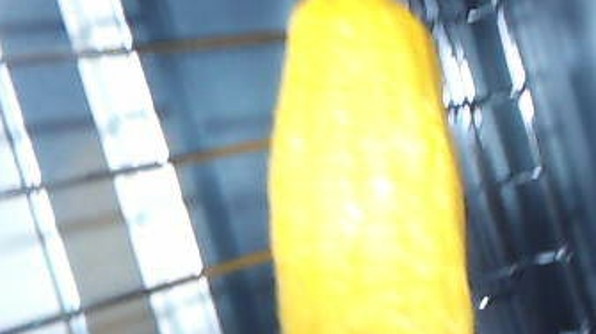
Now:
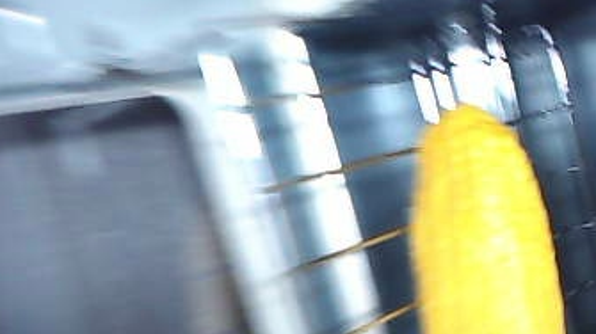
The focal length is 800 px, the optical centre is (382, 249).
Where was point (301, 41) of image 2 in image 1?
out of view
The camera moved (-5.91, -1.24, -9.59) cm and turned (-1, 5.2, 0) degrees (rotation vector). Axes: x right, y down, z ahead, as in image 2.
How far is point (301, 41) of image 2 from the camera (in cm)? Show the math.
Same point in image 1: out of view, so can't triangulate
Depth by eye: about 28.0 cm
